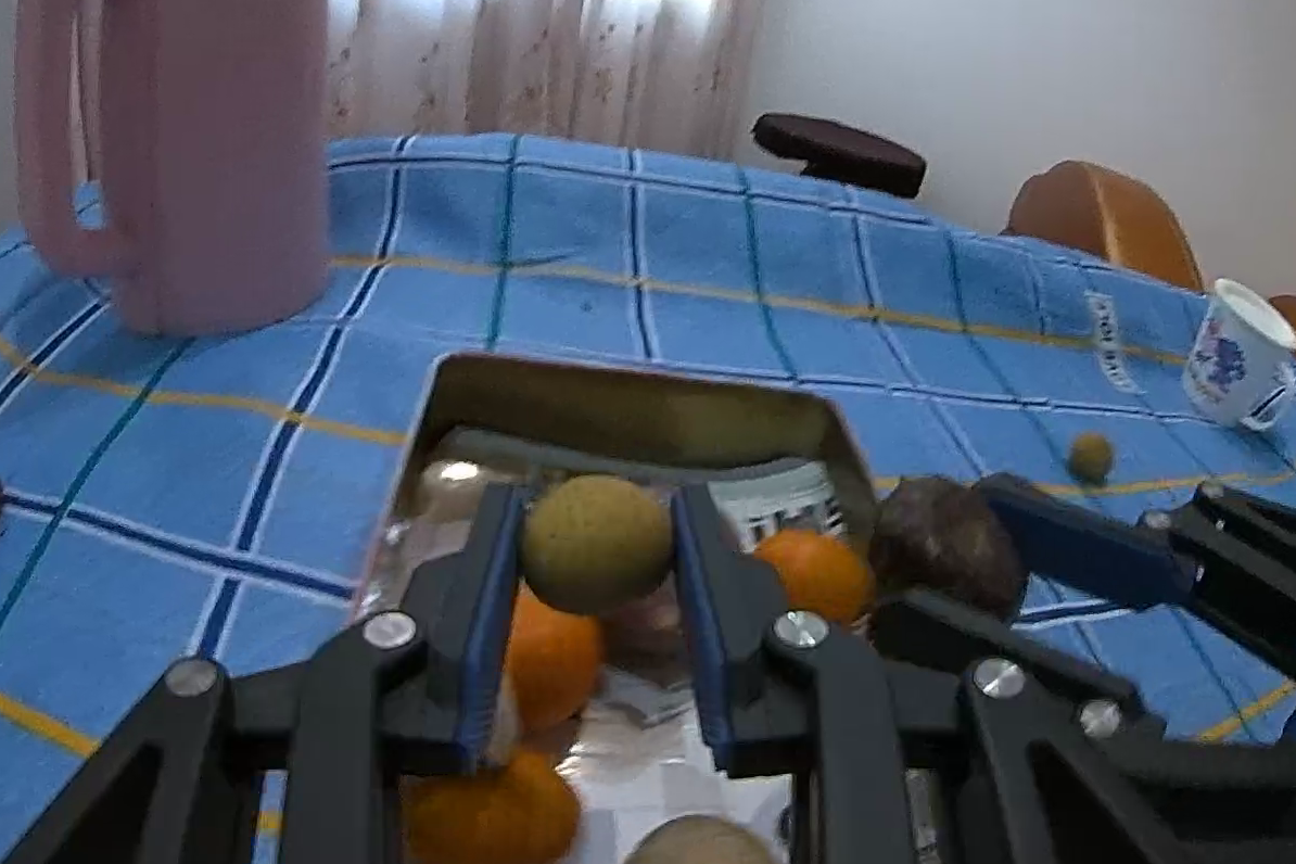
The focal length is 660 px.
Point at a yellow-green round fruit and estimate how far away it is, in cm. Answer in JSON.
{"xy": [594, 547], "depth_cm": 10.4}
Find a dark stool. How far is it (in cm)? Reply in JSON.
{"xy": [835, 151], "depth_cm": 194.0}
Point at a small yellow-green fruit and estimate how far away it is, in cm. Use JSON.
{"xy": [1089, 455], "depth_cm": 28.1}
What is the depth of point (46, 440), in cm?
20.0
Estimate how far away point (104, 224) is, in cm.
25.8
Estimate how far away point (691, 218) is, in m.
0.413
